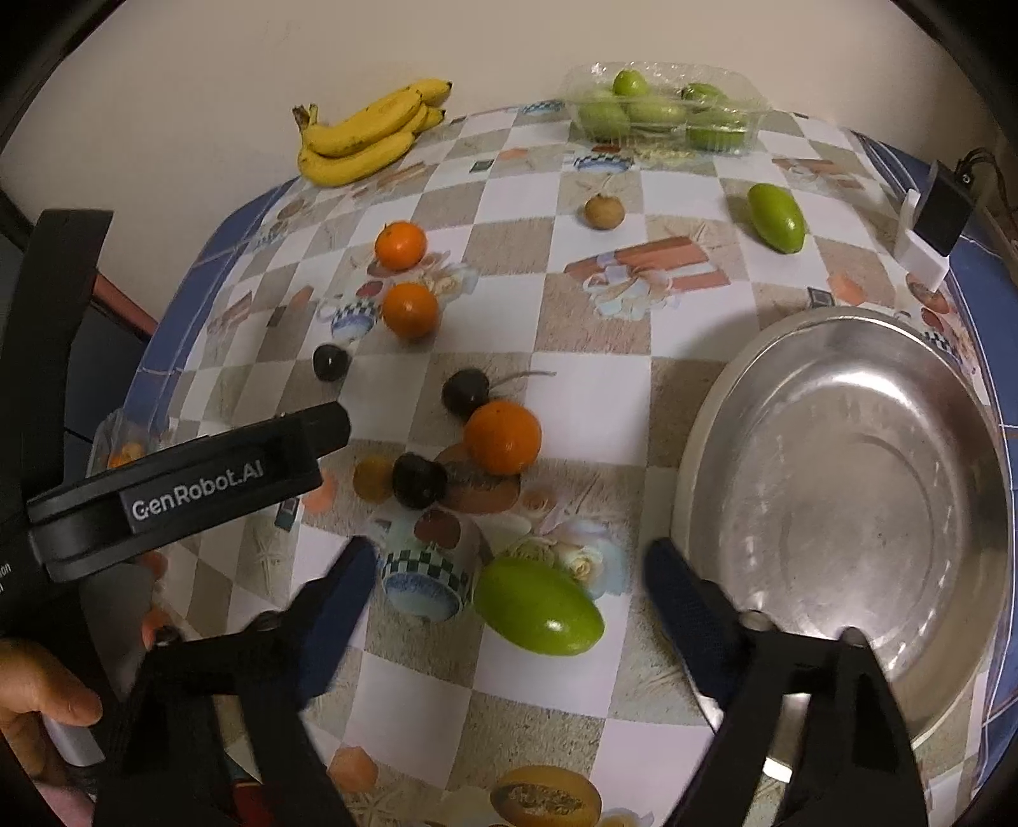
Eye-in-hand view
- Working rightmost-first in the camera view, which should be grasped before the other, the dark fruit at (418, 481) or the small brown fruit at (602, 210)?
- The small brown fruit
- To pass between the dark fruit at (418, 481) and the small brown fruit at (602, 210) without going around either, which side of the dark fruit at (418, 481) should the fingers skim past, left or right?
- Right
- Which way should the big shiny steel bowl at (821, 446) slide to get closer to the centre of the photo, right or left?
- Left
